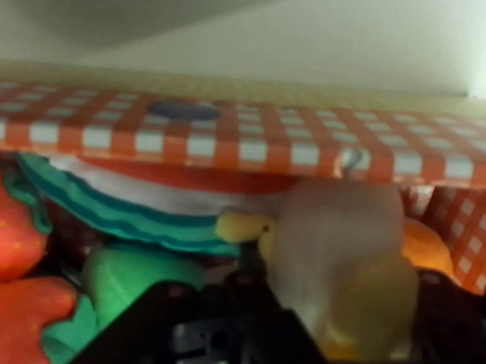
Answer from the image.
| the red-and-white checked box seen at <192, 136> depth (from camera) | 9.3 cm |
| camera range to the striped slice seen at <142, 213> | 15.9 cm |
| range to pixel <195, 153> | 9.1 cm |
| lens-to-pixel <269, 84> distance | 18.1 cm |
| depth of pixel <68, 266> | 21.4 cm |
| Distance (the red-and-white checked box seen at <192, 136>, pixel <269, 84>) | 9.5 cm |
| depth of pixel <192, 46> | 18.1 cm |
